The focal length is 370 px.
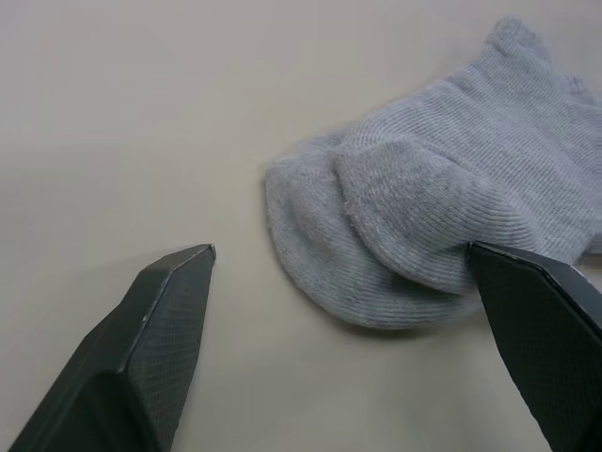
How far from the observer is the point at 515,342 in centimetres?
7.7

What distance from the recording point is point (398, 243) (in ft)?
0.289

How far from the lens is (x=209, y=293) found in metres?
0.100

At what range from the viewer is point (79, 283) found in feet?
0.313

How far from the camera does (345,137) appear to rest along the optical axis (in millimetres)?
103

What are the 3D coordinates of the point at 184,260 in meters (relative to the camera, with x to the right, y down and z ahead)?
(-0.025, 0.007, 0.079)

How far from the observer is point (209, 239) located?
0.352 feet

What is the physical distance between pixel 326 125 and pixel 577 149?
0.098 metres

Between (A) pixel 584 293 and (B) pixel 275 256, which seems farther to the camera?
(B) pixel 275 256

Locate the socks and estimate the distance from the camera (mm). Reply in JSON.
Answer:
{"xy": [443, 226], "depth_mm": 89}

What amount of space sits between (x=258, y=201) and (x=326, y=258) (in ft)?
0.097

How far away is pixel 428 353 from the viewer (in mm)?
100

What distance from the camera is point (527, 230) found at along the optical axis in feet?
0.293

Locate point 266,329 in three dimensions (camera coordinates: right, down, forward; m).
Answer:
(-0.009, 0.027, 0.098)

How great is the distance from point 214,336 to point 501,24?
175 millimetres

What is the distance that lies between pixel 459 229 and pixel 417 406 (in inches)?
1.79

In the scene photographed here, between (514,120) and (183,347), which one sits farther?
(514,120)
